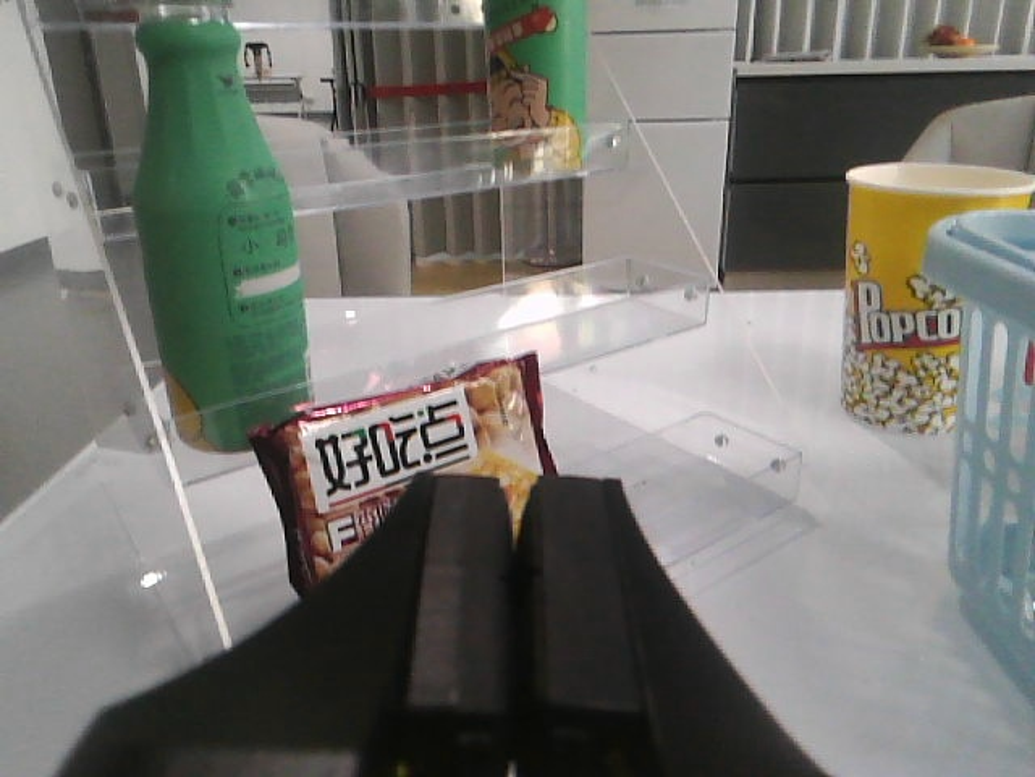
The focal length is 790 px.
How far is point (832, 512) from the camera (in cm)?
49.1
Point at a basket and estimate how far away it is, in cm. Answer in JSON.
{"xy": [979, 258], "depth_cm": 32.3}
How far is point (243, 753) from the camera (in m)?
0.06
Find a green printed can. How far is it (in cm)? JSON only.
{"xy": [537, 39], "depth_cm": 48.6}
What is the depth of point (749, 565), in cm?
44.2
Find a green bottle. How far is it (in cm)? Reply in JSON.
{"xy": [211, 195], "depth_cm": 32.7}
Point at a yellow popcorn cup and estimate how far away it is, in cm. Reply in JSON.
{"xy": [899, 365], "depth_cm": 56.6}
